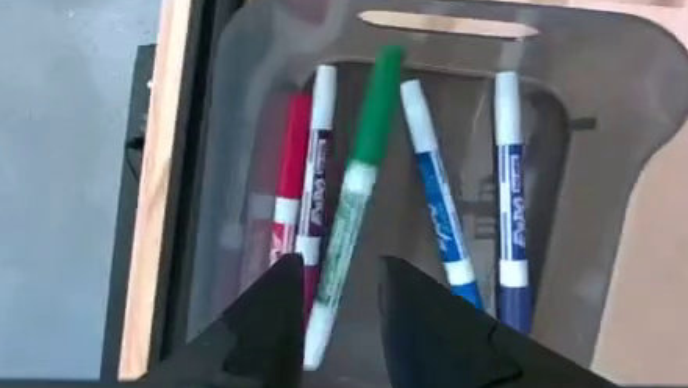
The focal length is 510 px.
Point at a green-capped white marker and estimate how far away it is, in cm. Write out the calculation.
Pixel: (351, 205)
Edges: (312, 370), (395, 45)
Apparent size = √((395 - 312)² + (370 - 45)²) = 335 px
Actual size ≈ 15.0 cm
Distance = focal length × actual size / apparent size = 510 × 15.0 / 335 = 22.8 cm
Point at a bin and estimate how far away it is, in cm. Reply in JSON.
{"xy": [613, 64], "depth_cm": 20.2}
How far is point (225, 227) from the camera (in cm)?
24.4
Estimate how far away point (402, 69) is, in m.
0.22
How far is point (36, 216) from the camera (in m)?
1.33
